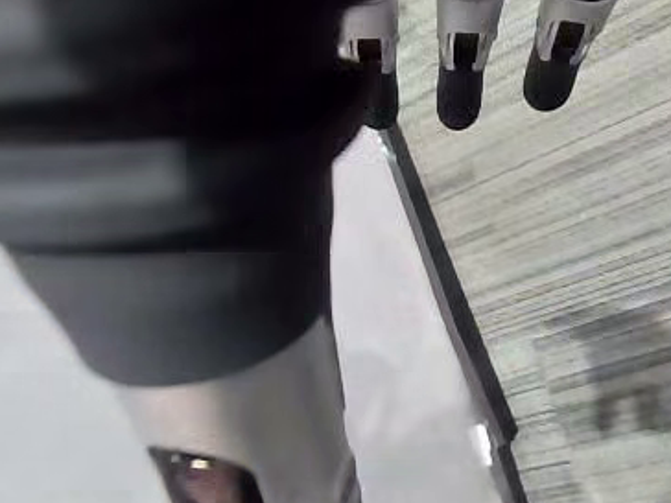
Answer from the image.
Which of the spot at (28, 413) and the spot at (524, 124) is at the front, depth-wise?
The nearer one is the spot at (28, 413).
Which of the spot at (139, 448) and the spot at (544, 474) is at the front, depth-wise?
The nearer one is the spot at (139, 448).
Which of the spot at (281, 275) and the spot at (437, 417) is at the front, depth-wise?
The nearer one is the spot at (281, 275).
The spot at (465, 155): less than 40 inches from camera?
yes
